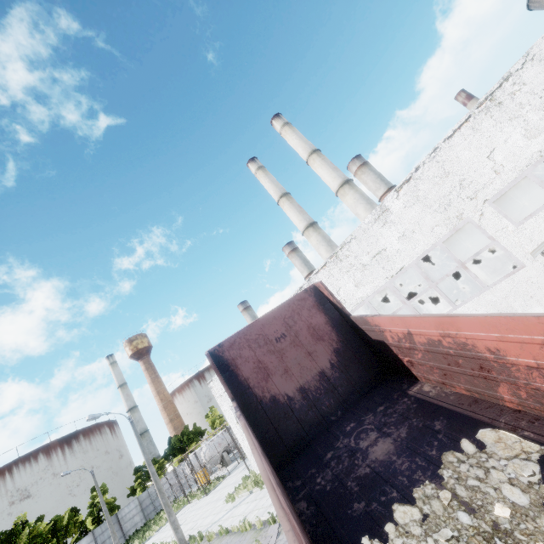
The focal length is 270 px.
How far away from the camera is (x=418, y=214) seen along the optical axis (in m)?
11.2

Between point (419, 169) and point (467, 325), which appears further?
point (419, 169)

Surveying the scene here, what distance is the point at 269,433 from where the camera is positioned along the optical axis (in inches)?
203

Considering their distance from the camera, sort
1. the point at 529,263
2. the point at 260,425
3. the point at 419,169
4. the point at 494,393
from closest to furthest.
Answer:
the point at 494,393 < the point at 260,425 < the point at 529,263 < the point at 419,169

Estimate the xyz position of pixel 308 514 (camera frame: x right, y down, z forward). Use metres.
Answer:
(0.49, 3.29, 3.69)

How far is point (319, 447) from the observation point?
15.7 ft

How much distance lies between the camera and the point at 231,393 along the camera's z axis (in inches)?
216

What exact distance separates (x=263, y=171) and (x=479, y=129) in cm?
3361

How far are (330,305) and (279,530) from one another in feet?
34.7

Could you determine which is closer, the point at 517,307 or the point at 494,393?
the point at 494,393

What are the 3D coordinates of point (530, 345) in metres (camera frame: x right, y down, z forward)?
(2.77, 0.79, 2.91)

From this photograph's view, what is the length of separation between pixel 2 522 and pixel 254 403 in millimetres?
113075

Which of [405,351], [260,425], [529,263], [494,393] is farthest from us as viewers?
[529,263]

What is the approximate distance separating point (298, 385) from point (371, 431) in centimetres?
159

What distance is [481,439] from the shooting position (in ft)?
10.9

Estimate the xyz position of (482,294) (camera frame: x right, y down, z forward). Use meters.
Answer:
(7.92, 0.85, 10.24)

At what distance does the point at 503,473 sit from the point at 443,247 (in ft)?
31.7

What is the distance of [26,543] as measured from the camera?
32.8m

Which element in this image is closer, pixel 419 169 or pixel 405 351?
pixel 405 351

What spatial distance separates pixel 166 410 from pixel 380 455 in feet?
298

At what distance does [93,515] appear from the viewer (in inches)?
1559

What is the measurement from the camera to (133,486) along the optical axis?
144 ft

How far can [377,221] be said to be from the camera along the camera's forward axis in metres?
12.3
